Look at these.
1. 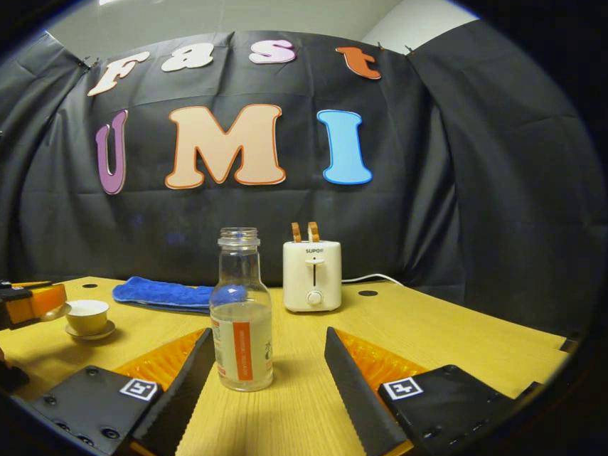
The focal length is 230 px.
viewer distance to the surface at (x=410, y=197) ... 786mm
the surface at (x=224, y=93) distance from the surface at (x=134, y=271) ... 833mm
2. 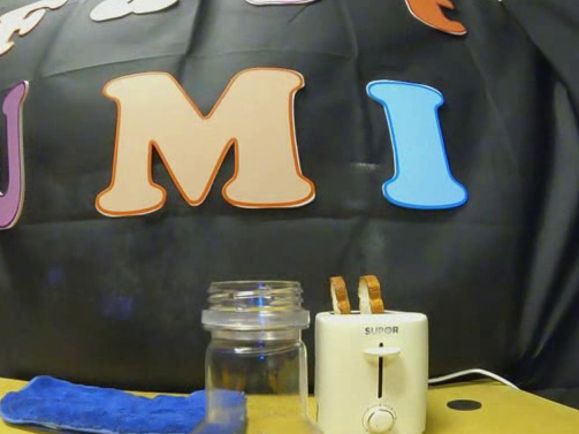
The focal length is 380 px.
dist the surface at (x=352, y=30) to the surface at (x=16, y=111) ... 753mm
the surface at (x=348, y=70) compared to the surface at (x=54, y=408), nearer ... the surface at (x=54, y=408)
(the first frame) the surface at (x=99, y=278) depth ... 605mm
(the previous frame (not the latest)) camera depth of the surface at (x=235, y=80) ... 700mm
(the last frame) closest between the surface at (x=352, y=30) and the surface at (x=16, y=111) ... the surface at (x=16, y=111)
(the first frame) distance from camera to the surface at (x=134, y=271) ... 642mm
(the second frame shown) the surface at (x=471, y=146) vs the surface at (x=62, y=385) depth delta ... 244mm
